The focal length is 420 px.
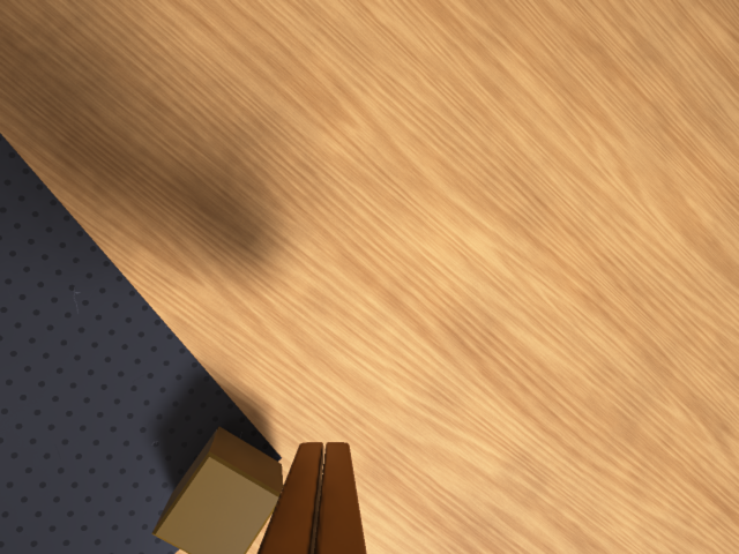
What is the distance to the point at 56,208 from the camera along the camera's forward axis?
17.7cm

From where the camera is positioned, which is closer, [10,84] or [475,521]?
[10,84]

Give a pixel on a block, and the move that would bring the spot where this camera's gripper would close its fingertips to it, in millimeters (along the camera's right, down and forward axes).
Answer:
[222, 499], offset (-41, 29, 26)

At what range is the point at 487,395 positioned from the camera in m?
0.218

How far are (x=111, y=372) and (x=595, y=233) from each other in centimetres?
25.3

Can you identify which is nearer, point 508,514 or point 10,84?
point 10,84

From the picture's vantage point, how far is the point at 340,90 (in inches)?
8.17

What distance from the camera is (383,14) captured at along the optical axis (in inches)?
8.45

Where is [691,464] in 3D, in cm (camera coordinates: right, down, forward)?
(18.8, 11.0, 24.6)

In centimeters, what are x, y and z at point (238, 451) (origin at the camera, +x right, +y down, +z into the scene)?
(-5.4, 7.2, 17.3)

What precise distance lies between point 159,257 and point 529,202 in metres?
0.187

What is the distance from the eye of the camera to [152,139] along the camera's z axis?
0.613ft

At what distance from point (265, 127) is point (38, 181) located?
0.317 feet

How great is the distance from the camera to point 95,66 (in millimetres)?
183

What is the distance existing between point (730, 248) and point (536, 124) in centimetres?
14.9

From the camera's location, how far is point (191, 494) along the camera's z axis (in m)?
0.153

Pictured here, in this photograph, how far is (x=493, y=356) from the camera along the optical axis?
0.722ft

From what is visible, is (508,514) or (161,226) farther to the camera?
(508,514)
